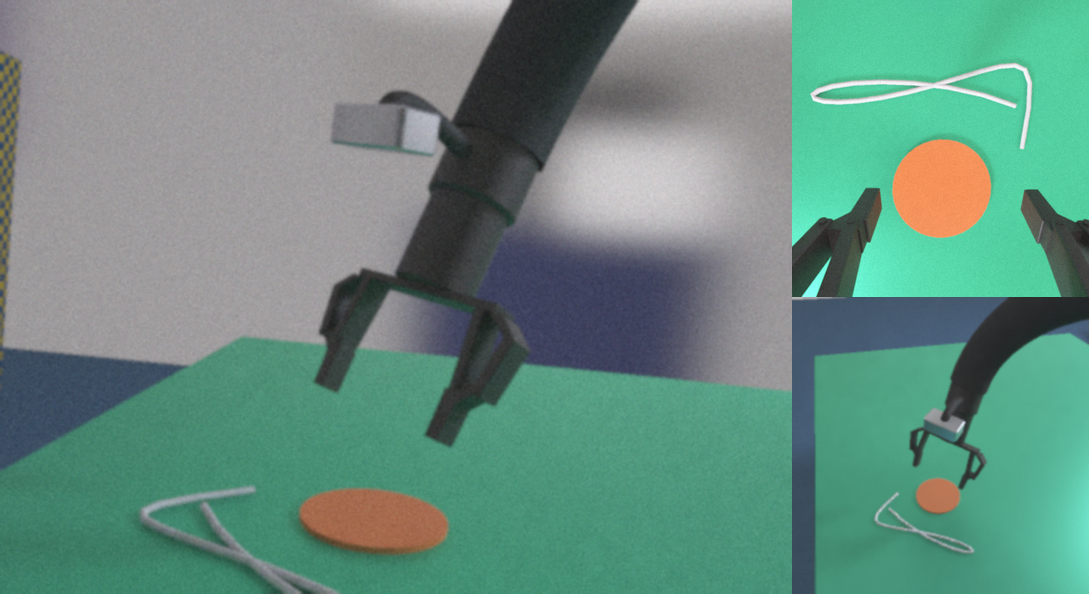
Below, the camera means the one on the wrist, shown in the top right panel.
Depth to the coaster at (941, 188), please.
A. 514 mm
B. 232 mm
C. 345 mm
B
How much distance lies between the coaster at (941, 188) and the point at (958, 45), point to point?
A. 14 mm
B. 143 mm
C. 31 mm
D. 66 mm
B
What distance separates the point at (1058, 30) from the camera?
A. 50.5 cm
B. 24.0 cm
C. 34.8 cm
B
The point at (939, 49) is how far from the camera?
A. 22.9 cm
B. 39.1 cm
A
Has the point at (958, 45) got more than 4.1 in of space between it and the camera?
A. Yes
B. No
A
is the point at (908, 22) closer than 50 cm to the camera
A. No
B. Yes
B
